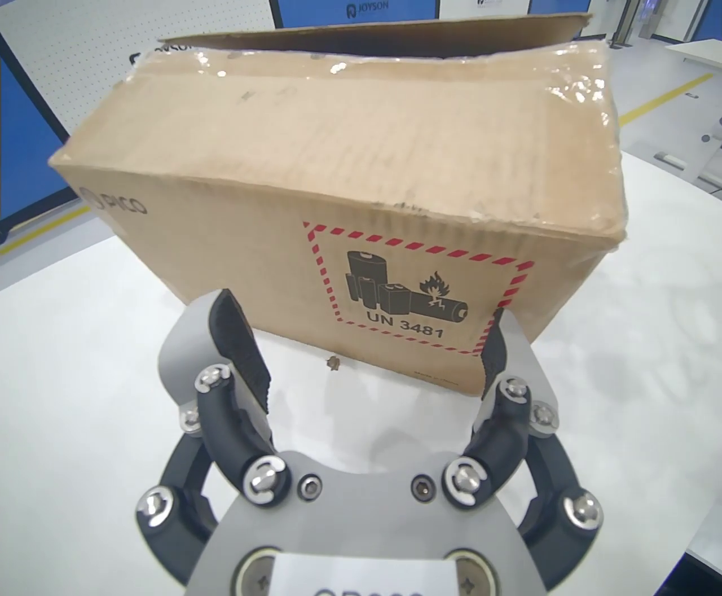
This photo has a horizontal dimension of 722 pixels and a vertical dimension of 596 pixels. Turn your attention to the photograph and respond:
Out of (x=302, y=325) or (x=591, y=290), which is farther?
(x=591, y=290)

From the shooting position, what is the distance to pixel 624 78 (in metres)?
2.496

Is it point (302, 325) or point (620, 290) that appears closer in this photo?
point (302, 325)

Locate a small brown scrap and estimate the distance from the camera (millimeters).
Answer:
[333, 363], 241 millimeters

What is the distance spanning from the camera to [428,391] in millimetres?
221

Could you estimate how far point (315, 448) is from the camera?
19.9 cm

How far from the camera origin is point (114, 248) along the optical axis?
35.8cm

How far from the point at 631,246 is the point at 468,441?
0.296 meters

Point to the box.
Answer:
(362, 168)

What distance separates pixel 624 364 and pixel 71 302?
0.589m

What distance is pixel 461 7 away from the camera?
222.1cm

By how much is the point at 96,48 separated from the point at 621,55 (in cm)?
554.3

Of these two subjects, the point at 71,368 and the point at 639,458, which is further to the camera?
the point at 71,368

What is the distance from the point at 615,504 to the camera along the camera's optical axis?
0.530ft

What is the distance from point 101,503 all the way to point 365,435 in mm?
208

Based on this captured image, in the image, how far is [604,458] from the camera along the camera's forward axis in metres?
0.179

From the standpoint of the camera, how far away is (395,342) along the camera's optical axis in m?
0.185

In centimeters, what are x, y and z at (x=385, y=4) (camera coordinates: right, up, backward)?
(13.3, 231.7, -195.5)

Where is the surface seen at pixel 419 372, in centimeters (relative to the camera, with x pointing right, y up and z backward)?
(4.2, -5.9, -21.6)
